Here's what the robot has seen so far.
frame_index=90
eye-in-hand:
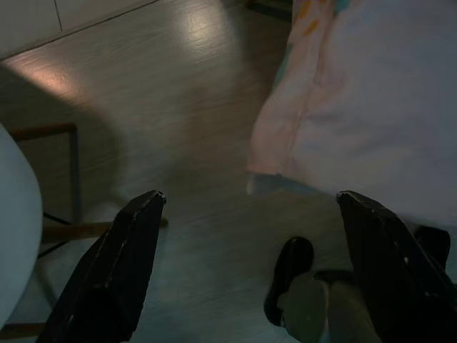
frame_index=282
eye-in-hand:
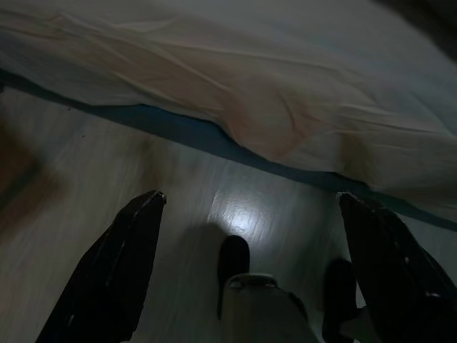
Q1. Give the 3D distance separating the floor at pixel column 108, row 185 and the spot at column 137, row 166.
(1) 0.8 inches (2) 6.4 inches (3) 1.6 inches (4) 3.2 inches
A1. 4

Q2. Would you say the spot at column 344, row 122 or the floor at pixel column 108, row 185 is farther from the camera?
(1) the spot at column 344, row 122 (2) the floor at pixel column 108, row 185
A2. 2

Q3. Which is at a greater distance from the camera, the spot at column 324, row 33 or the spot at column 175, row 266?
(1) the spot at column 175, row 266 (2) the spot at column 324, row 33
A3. 1

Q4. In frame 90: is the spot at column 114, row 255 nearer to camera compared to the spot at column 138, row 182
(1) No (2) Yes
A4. 2

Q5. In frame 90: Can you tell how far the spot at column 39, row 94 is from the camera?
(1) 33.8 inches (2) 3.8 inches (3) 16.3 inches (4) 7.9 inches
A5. 1

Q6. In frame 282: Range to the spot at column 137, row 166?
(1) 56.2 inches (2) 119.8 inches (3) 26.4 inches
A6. 3

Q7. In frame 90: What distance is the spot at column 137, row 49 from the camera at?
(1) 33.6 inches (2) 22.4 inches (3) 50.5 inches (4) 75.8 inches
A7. 1

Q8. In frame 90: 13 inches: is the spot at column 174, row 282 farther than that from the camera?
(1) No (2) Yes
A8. 2

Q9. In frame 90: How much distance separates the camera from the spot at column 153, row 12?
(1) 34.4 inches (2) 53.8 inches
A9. 1

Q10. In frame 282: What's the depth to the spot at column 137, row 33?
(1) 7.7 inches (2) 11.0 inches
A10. 2

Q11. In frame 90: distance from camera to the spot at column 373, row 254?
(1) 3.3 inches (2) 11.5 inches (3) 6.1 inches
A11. 1

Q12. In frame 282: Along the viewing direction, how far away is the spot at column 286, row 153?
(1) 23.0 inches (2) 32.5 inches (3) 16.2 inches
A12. 3

